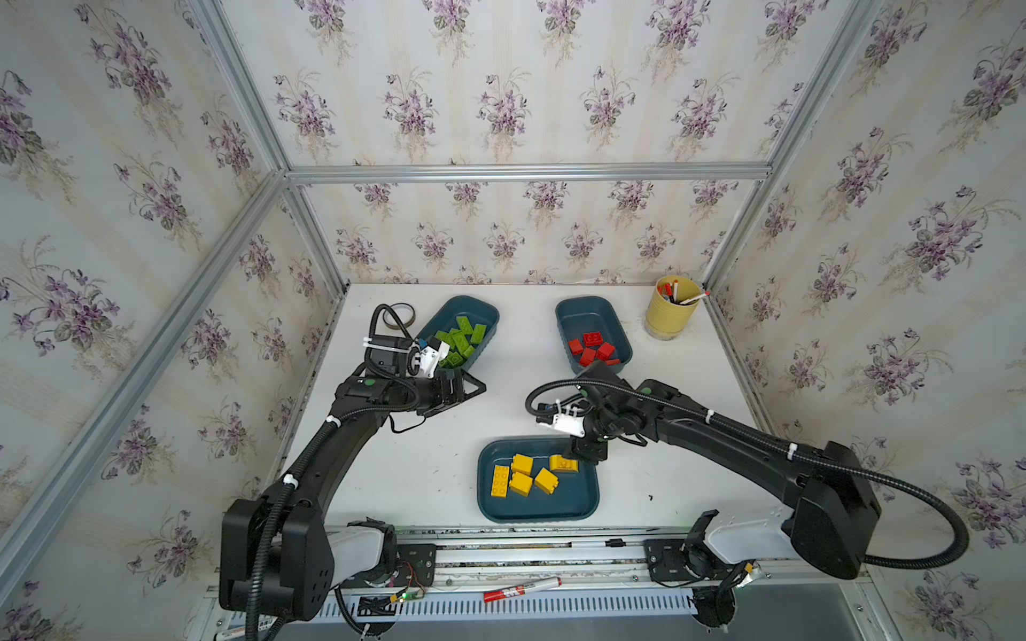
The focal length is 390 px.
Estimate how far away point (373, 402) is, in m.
0.564
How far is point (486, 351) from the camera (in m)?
1.077
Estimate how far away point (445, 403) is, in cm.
69.8
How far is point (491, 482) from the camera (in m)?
0.834
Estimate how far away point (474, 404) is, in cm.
96.8
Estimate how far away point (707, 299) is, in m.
1.259
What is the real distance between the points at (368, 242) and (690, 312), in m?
0.927
